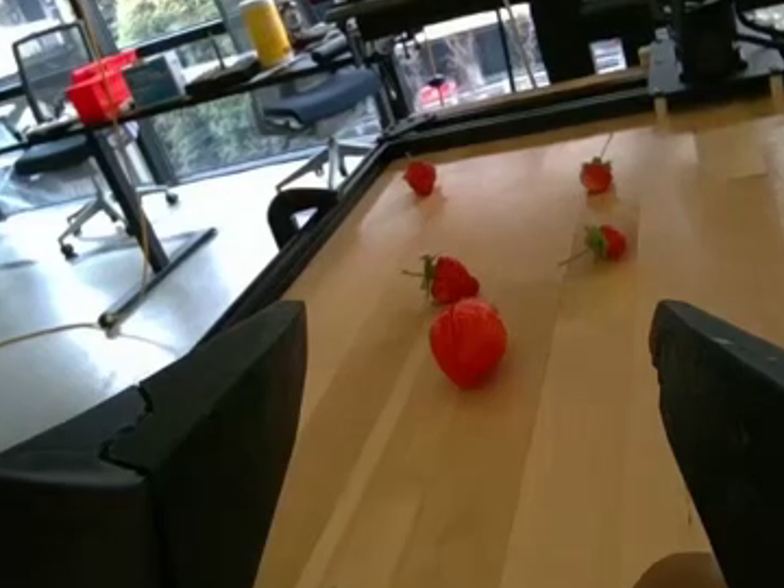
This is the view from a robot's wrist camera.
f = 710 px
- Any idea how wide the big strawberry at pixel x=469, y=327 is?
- ~4.5 cm
